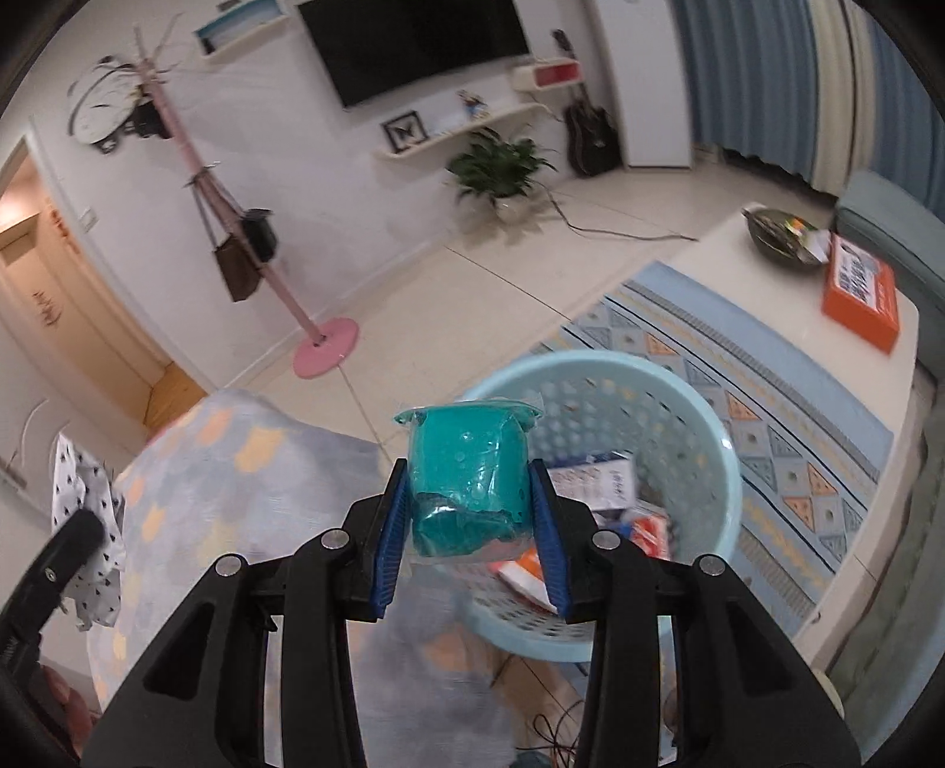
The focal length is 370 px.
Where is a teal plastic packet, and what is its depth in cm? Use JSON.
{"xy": [466, 472], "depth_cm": 10.2}
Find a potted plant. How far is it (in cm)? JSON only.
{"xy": [499, 161], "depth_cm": 149.3}
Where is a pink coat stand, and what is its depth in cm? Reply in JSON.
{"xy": [282, 289], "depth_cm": 134.7}
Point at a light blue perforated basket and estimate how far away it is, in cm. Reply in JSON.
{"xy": [696, 424], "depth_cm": 26.7}
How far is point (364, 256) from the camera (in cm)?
168.1
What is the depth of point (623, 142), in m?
1.777
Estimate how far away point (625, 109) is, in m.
1.575
